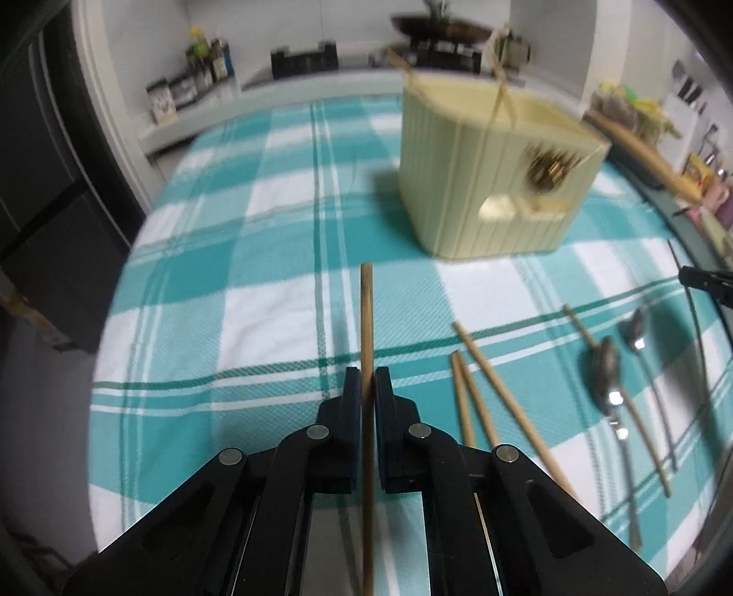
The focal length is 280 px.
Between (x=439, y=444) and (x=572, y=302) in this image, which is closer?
(x=439, y=444)

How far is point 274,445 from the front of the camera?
6.05 inches

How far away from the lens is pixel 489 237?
20.8cm

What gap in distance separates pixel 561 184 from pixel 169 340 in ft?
1.114

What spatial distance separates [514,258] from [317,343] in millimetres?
188

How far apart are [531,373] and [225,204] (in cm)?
35.0

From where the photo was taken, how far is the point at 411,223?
258 mm

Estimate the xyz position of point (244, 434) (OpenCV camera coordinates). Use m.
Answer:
(-0.076, 0.084, 0.156)

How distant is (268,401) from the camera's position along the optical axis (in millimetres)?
170

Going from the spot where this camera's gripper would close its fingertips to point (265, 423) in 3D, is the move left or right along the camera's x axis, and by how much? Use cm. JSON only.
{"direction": "left", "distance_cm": 6.2}

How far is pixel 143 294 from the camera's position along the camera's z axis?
22.3cm

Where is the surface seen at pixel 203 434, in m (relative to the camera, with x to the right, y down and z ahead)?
(-0.108, 0.088, 0.154)

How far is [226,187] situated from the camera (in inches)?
12.39

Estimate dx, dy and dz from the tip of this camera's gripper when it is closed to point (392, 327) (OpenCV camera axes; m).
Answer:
(0.020, -0.018, 0.068)

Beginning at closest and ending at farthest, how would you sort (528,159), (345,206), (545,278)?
(528,159) → (545,278) → (345,206)

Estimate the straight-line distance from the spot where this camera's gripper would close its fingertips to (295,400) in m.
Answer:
0.065

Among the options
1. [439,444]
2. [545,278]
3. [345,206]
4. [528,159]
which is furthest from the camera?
[345,206]

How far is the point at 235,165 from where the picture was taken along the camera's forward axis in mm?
348

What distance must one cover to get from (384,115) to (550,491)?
53.7 cm

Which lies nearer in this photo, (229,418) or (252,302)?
(229,418)

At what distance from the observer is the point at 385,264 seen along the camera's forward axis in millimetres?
230

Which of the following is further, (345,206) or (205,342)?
(345,206)

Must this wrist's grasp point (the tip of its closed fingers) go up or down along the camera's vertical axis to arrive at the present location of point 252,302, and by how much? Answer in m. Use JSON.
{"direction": "up", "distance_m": 0.036}

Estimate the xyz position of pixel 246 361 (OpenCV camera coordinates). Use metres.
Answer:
(-0.083, 0.041, 0.184)

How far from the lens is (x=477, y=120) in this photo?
0.421 feet

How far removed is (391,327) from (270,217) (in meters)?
0.171

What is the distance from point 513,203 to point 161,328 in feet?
1.000
